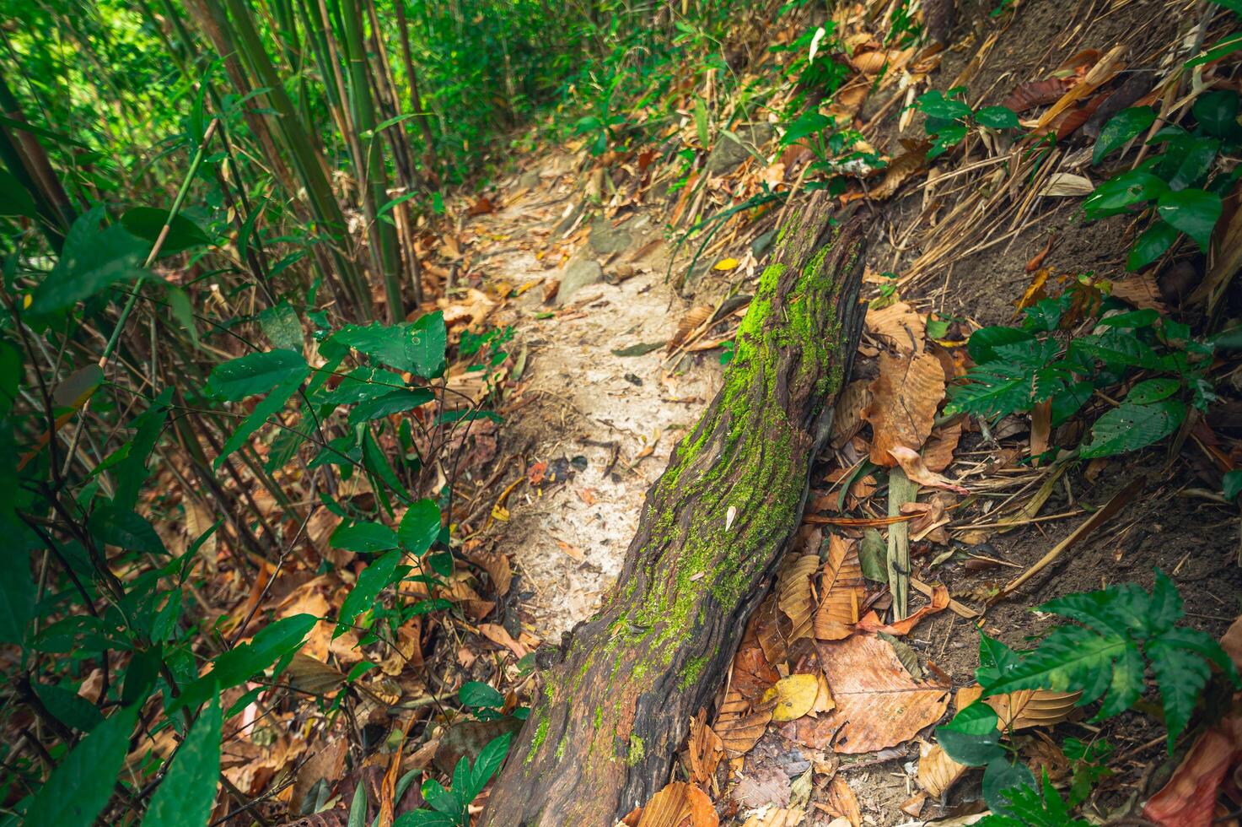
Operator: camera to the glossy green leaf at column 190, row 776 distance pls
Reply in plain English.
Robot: 50.8 cm, roughly.
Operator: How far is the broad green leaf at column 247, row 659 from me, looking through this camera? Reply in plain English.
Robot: Close to 63.5 cm.
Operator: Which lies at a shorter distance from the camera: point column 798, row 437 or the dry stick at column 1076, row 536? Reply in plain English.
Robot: That would be the dry stick at column 1076, row 536.
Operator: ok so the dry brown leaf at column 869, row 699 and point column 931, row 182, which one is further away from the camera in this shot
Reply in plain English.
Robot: Point column 931, row 182, I'd say.
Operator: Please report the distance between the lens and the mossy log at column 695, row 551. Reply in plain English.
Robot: About 102.2 cm from the camera.
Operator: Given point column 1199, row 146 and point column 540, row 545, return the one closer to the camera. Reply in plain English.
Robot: Point column 1199, row 146.
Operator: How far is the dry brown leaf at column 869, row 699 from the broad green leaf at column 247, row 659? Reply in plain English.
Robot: It comes to 68.9 cm.
